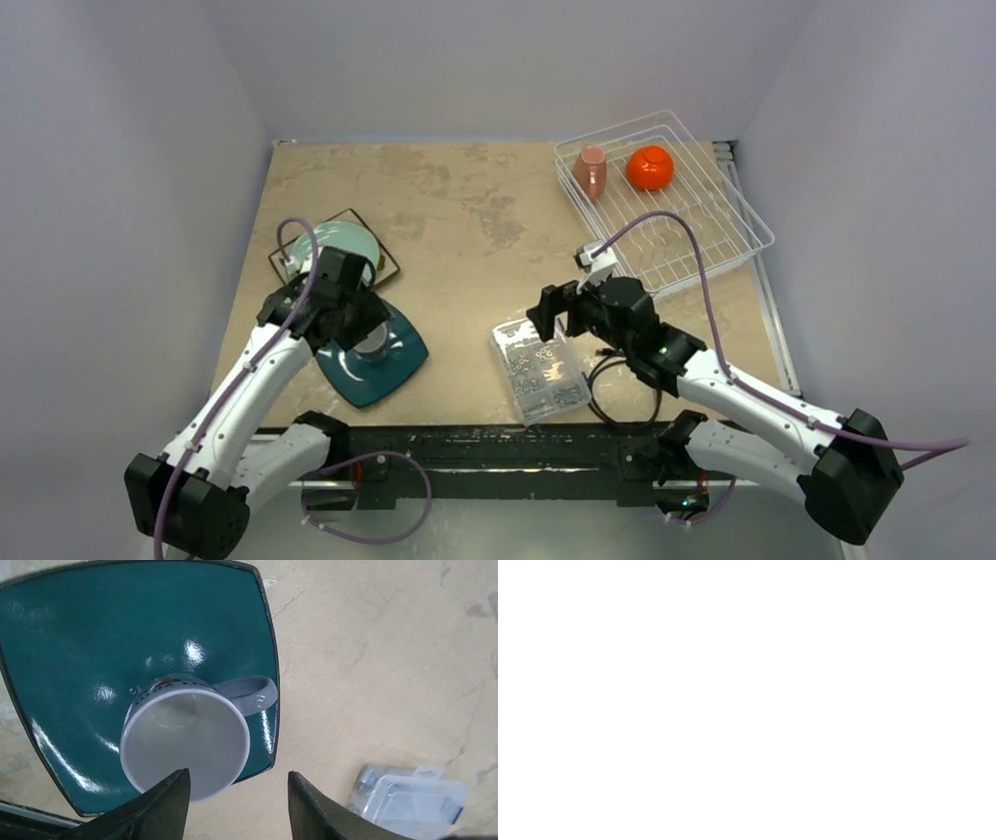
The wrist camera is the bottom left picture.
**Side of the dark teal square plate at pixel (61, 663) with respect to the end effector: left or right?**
For the dark teal square plate at pixel (61, 663), it's left.

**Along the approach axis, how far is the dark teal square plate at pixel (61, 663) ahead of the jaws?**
0.079 m.

